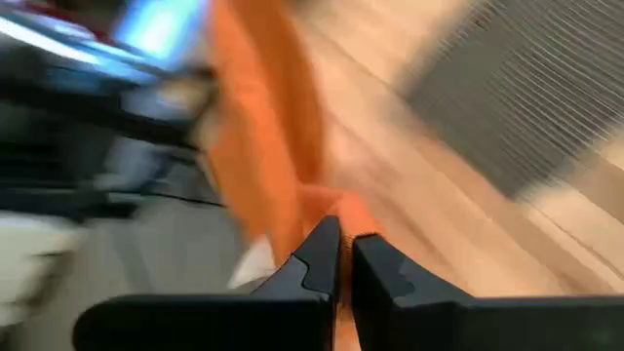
From where the picture was taken, the surface at [576, 57] is about 35.8 cm away.
From where the picture was taken, the surface at [526, 23] is about 38.6 cm away.
From where the picture was taken, the surface at [70, 116] is about 51.7 cm away.
